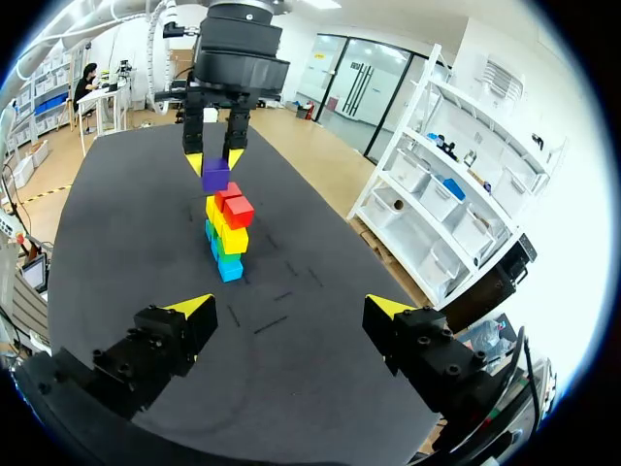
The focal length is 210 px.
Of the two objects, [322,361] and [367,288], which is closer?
[322,361]

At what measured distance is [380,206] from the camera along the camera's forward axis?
5.066 ft

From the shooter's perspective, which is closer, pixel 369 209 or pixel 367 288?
pixel 367 288

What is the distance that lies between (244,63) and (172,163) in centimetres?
48.1

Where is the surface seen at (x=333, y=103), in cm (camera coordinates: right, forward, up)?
(68.4, 337.8, 234.9)

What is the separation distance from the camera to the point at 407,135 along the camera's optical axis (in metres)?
1.56

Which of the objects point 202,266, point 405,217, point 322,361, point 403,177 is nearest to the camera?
point 322,361

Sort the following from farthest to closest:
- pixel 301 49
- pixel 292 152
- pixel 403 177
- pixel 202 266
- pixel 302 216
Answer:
pixel 301 49, pixel 292 152, pixel 403 177, pixel 302 216, pixel 202 266

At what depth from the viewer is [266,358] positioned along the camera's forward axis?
23.5 cm

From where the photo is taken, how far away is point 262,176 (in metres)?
0.55

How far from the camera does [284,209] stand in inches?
18.69

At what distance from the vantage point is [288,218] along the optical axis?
455mm

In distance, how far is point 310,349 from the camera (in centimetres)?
26.4

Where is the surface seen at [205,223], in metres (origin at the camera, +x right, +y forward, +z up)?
(-0.177, 0.368, 0.005)

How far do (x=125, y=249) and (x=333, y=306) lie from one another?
1.240 feet

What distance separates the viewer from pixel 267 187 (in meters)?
0.51

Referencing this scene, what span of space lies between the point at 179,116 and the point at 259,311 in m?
3.35

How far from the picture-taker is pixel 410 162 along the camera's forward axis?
125.9cm

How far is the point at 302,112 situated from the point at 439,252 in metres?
3.47

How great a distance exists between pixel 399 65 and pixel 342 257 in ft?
11.26

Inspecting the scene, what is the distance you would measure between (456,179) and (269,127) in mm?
2663

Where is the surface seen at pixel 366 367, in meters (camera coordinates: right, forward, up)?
(0.111, 0.260, -0.228)

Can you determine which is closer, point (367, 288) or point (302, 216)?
point (367, 288)
